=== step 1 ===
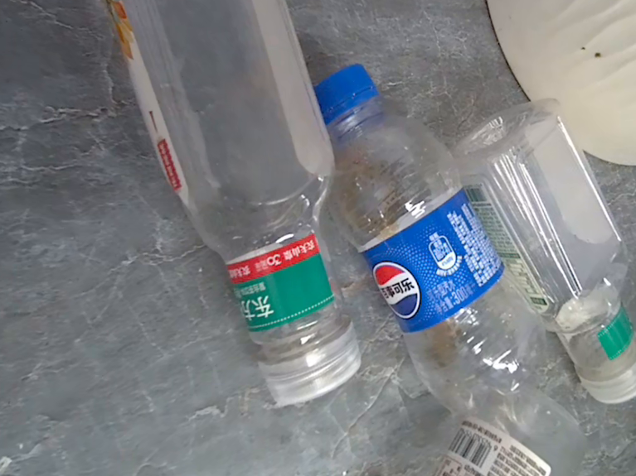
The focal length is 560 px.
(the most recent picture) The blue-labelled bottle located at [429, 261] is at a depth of 0.24 m.
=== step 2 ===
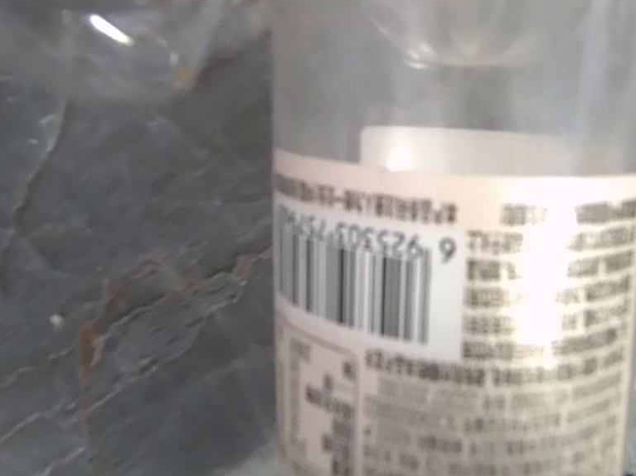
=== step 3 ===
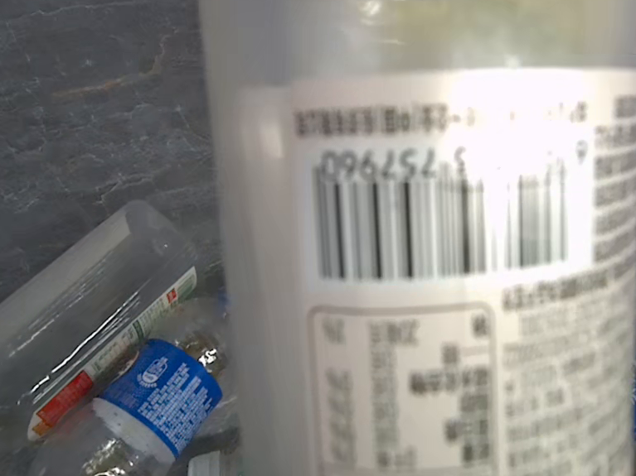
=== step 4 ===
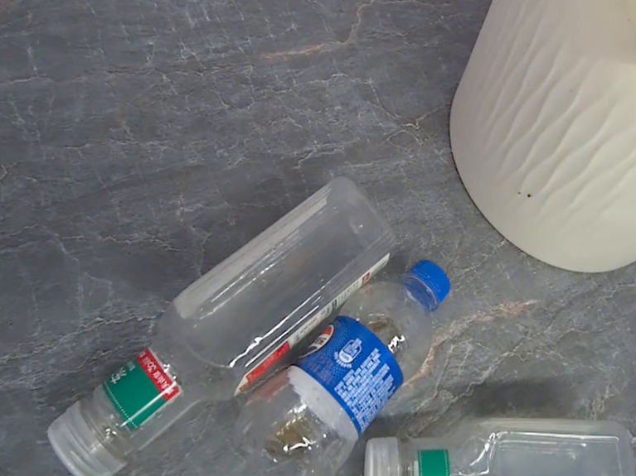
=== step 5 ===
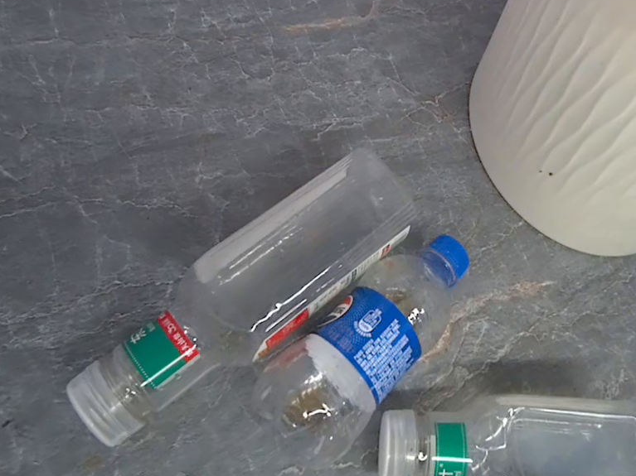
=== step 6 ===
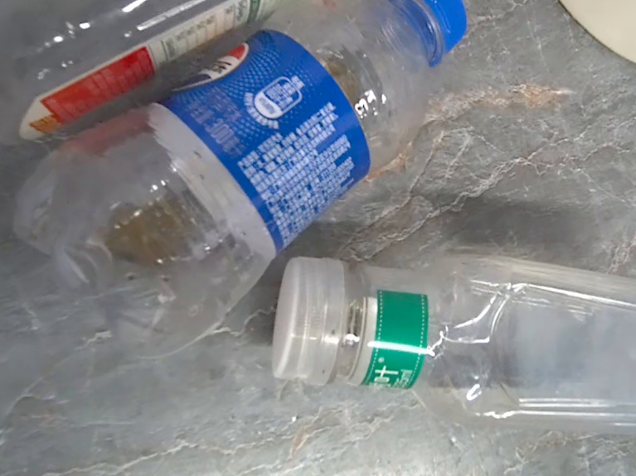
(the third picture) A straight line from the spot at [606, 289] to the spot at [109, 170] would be 0.46 m long.
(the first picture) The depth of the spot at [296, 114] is 0.22 m.
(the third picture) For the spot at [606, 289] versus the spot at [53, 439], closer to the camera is the spot at [606, 289].
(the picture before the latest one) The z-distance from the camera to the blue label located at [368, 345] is 0.32 m.
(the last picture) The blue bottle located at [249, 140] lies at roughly 0.16 m from the camera.
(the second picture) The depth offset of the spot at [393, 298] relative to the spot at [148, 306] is -0.06 m.
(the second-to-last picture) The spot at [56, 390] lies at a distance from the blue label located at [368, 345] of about 0.18 m.
